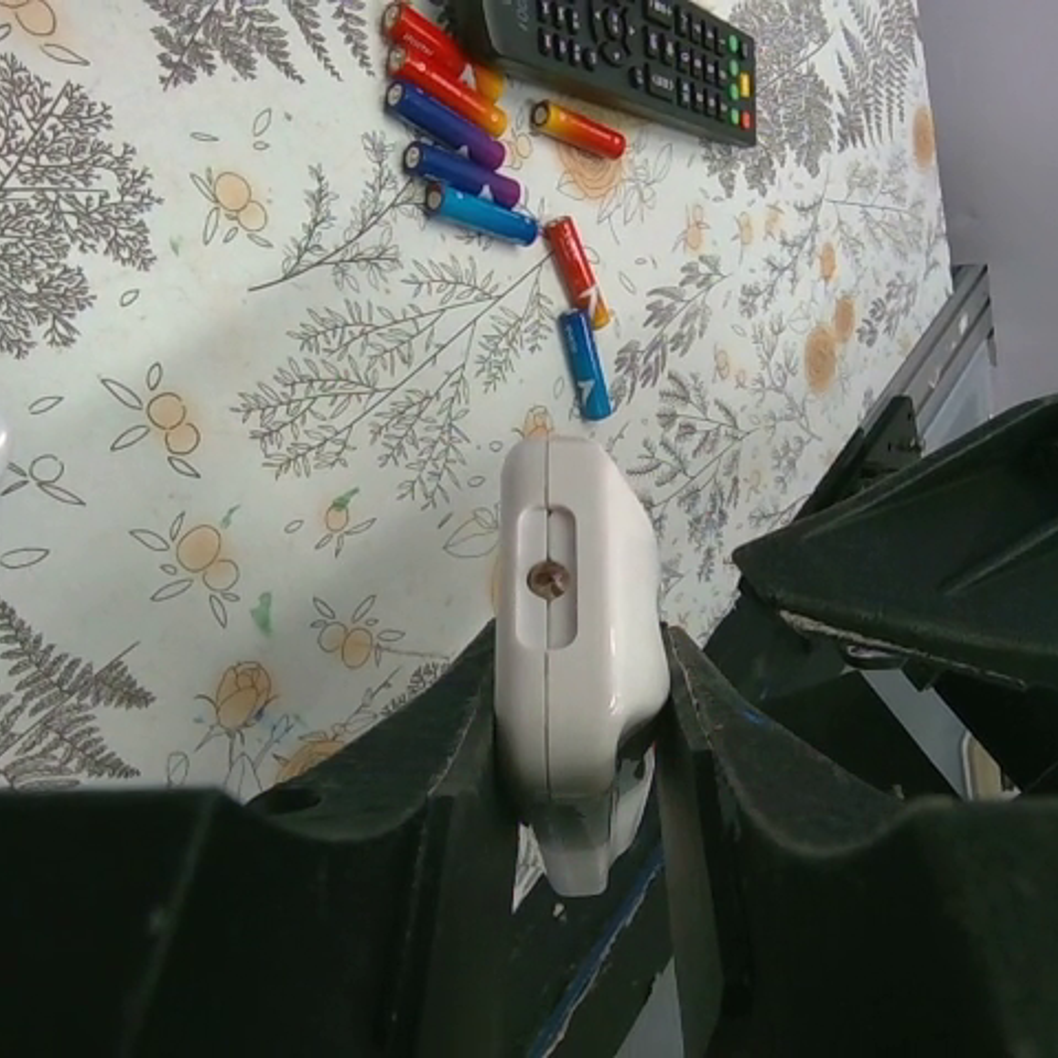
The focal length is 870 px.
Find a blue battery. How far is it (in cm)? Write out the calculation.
Pixel: (580, 342)
Edge pixels: (572, 311), (598, 420)
Size in pixels = √((598 − 572)² + (420 − 311)²) = 112 px
Physical size ≈ 4.3 cm
Depth = focal length × physical size ÷ size in pixels = 870 × 4.3 ÷ 112 = 33.4 cm
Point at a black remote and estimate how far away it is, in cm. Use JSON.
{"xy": [657, 60], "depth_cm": 32.7}
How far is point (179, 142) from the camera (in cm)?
21.4
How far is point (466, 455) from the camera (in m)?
0.297
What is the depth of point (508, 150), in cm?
29.9
